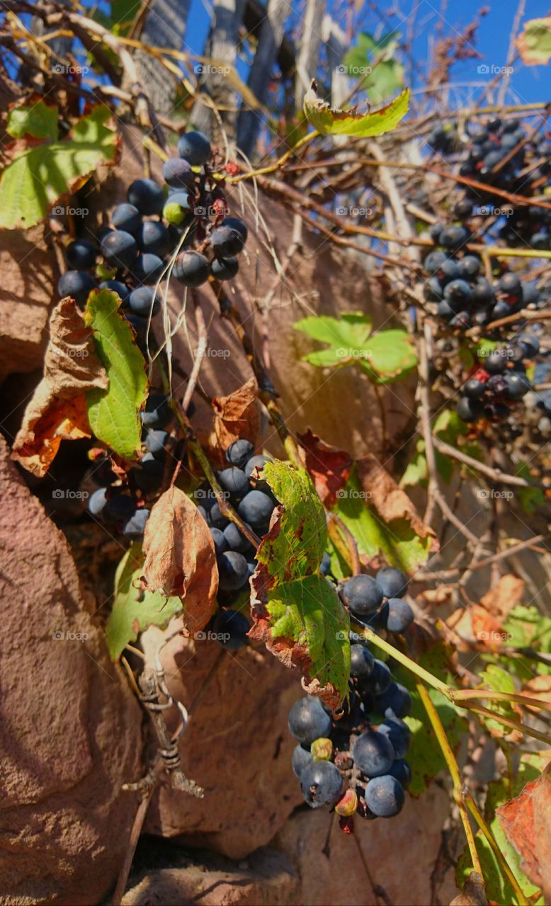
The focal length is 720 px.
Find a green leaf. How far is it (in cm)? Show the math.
Location: (301, 589)
Edge pixels: (279, 462), (328, 703)
Size in pixels = sqrt((328 - 279)^2 + (703 - 462)^2) = 246 px
Actual size: about 7.8 cm
Depth = focal length * actual size / size in pixels = 720 * 7.8 / 246 = 22.8 cm
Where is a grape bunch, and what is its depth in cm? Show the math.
Location: (358, 734)
Edge pixels: (343, 828), (385, 567)
Size in pixels = sqrt((385 - 343)^2 + (828 - 567)^2) = 264 px
Actual size: about 9.2 cm
Depth = focal length * actual size / size in pixels = 720 * 9.2 / 264 = 25.1 cm
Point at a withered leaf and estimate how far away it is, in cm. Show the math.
Location: (61, 391)
Edge pixels: (35, 474), (81, 314)
Size in pixels = sqrt((81 - 35)^2 + (474 - 314)^2) = 166 px
Actual size: about 6.2 cm
Depth = focal length * actual size / size in pixels = 720 * 6.2 / 166 = 26.9 cm
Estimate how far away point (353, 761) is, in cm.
25.0
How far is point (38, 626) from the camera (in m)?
0.27
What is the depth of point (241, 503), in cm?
26.2
